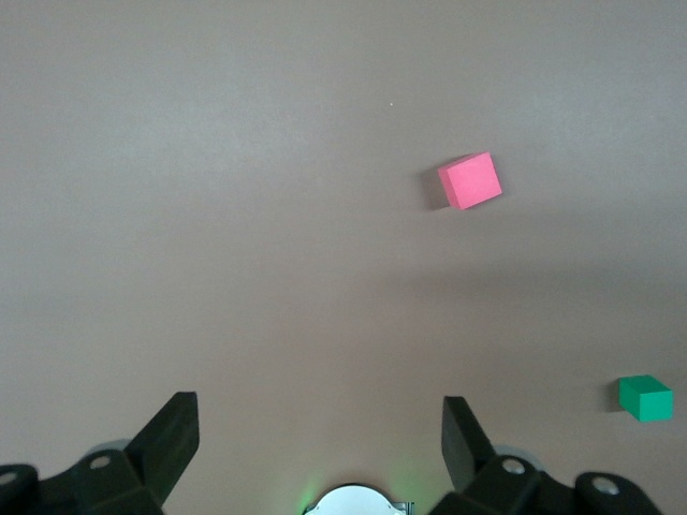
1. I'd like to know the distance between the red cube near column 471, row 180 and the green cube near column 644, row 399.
The distance is about 440 mm.
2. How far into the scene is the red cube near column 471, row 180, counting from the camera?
Close to 555 mm.
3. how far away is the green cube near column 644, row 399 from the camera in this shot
It's about 634 mm away.
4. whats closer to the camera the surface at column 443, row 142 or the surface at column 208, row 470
The surface at column 443, row 142 is nearer.
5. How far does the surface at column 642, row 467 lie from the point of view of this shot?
Around 717 mm.
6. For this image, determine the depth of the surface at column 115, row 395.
The camera is 698 mm from the surface at column 115, row 395.
